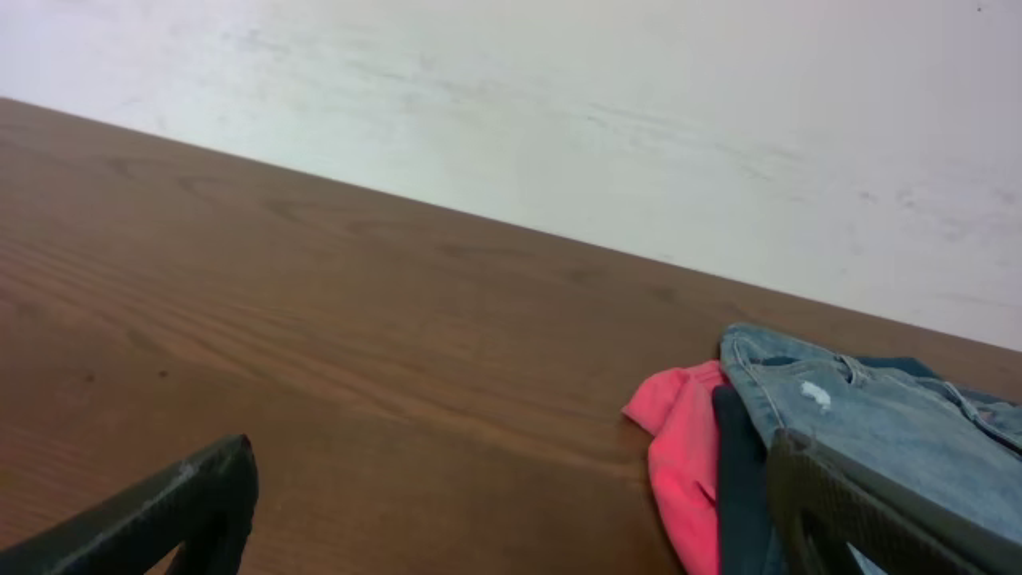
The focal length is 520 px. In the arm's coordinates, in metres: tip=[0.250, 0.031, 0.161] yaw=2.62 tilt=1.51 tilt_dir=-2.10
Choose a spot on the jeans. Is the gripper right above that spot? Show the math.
Jeans: at (931, 438)
Spot straight below the gripper: below the picture
Gap right in the picture ~ 0.300 m
Gap up in the picture ~ 0.185 m
Picture right, in the arm's axes = (cos(yaw), sin(yaw)) = (cos(2.62), sin(2.62)) = (-0.867, 0.498)
Picture up, in the arm's axes = (-sin(yaw), cos(yaw)) = (-0.498, -0.867)
Move = gap right * picture right + gap up * picture up = 0.300 * (-0.867, 0.498) + 0.185 * (-0.498, -0.867) = (-0.352, -0.011) m
New position = tip + move = (0.250, 0.031) + (-0.352, -0.011) = (-0.102, 0.020) m
Length of the move = sqrt((-0.352)**2 + (-0.011)**2) = 0.352 m
Lined up (within 0.02 m)? 0.352 >= 0.02, so no
